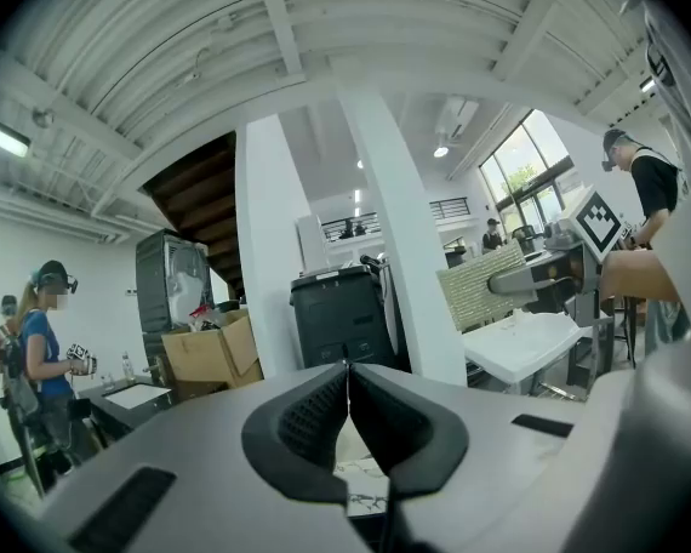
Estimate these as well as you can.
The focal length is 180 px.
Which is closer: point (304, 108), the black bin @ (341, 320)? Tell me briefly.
Should be the black bin @ (341, 320).
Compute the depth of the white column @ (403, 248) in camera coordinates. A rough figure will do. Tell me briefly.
About 80 cm from the camera.
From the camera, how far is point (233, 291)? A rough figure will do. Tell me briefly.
Its depth is about 308 cm.
